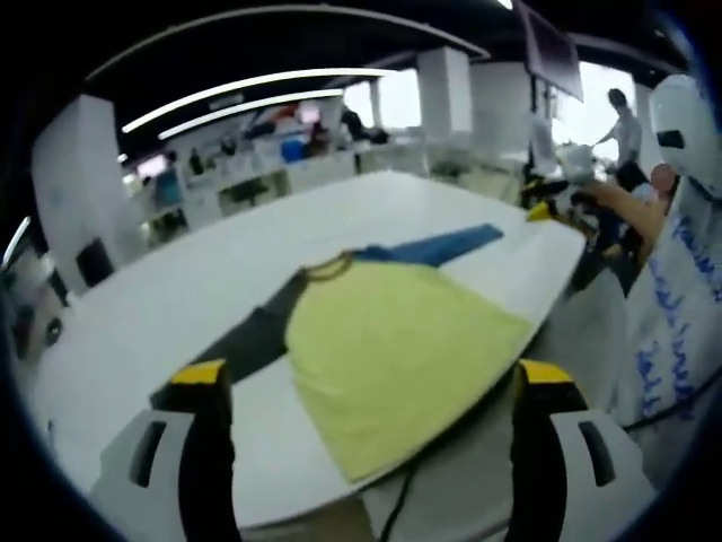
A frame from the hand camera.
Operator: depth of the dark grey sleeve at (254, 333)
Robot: 15.9 inches.
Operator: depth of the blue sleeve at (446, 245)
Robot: 23.9 inches.
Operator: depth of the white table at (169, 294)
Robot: 20.9 inches.
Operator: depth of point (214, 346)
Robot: 14.8 inches.
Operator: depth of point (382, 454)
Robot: 8.7 inches.
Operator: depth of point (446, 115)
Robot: 144.8 inches.
